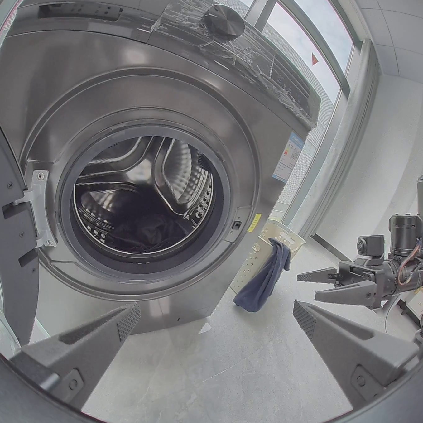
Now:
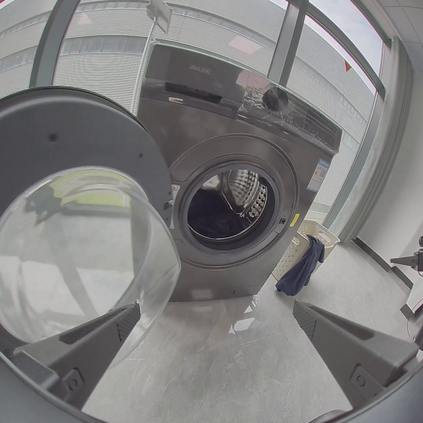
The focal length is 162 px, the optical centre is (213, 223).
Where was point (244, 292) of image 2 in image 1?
[194, 315]
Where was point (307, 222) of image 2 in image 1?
[268, 222]
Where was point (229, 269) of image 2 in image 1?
[165, 296]
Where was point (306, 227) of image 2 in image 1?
[266, 228]
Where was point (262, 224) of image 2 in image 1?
[208, 229]
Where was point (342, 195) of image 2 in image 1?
[300, 193]
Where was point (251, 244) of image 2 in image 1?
[190, 261]
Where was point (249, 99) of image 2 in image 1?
[174, 14]
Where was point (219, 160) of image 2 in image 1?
[118, 118]
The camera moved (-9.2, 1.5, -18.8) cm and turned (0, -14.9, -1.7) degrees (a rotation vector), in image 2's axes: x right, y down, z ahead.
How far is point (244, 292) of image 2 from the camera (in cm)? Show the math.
Match in image 1: (194, 315)
Lens distortion: too large to triangulate
Estimated depth ≈ 74.9 cm
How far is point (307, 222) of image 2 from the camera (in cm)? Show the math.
Match in image 1: (268, 222)
Lens distortion: too large to triangulate
Estimated depth ≈ 103.5 cm
